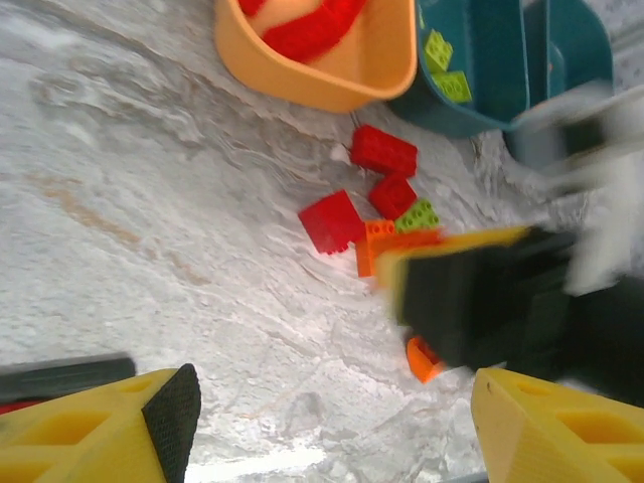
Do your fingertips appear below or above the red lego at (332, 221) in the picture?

Below.

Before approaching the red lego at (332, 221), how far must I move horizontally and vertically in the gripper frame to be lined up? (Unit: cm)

Right: 0.1 cm and down: 4.5 cm.

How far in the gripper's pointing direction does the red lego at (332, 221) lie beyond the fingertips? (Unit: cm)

~21.2 cm.

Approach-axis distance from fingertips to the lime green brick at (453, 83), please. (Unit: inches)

~15.5 in.

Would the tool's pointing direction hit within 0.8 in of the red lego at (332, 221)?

Nope.

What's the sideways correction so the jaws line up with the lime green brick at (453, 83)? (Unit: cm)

Right: 13.2 cm.

